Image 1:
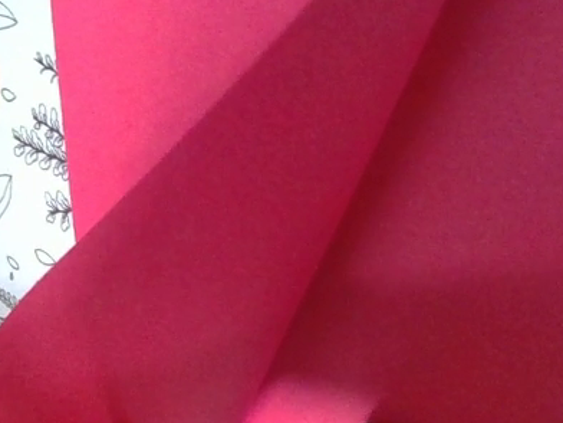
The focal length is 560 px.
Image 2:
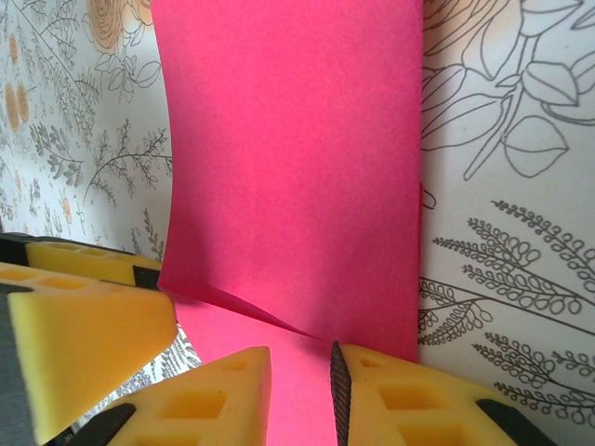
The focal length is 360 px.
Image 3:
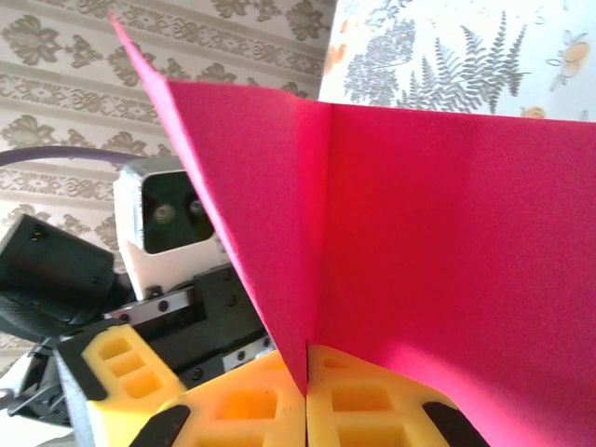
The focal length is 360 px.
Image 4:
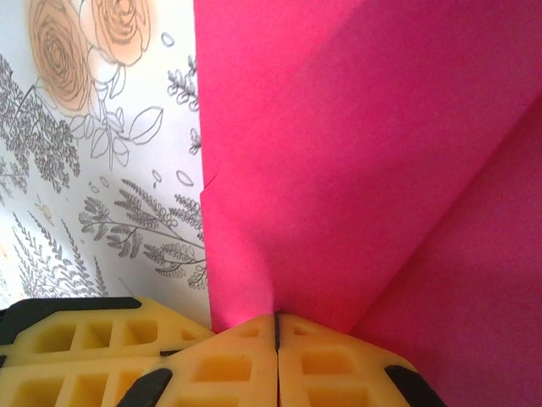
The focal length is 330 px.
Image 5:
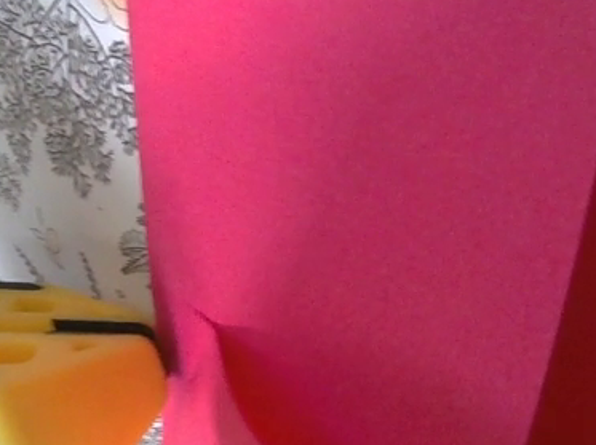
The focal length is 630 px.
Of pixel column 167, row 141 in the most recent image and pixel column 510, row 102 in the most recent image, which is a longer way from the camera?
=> pixel column 167, row 141 in the most recent image
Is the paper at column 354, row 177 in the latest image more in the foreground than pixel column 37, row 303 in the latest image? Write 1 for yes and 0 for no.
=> 1
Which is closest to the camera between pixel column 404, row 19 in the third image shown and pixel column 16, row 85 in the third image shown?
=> pixel column 404, row 19 in the third image shown
